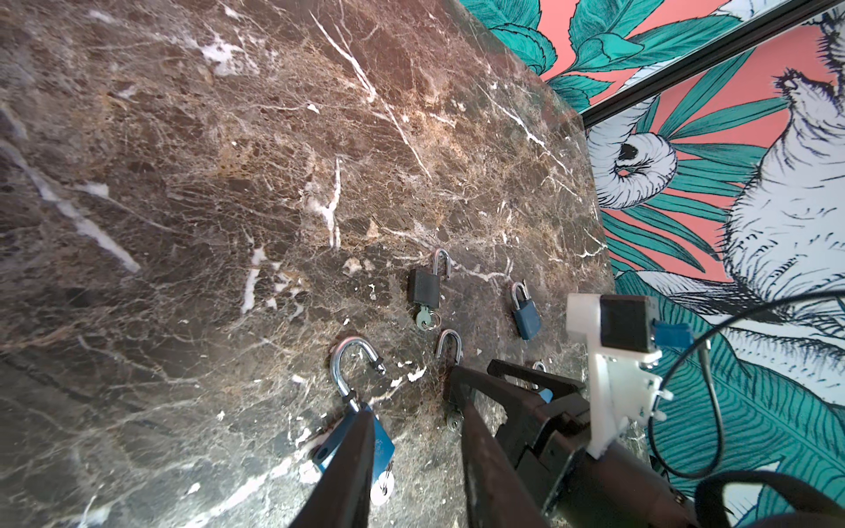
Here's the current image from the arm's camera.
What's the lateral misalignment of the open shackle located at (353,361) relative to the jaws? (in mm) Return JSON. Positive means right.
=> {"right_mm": -42}
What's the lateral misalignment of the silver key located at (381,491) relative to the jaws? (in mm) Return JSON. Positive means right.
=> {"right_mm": -21}
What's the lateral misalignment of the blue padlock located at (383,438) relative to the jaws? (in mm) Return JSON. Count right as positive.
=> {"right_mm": -19}
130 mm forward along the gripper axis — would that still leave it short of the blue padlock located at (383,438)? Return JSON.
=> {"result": false}
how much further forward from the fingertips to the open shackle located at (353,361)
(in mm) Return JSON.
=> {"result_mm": 101}
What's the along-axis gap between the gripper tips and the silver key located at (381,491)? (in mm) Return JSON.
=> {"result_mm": 56}
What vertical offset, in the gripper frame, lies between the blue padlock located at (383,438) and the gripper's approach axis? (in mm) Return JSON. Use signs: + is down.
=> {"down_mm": 112}
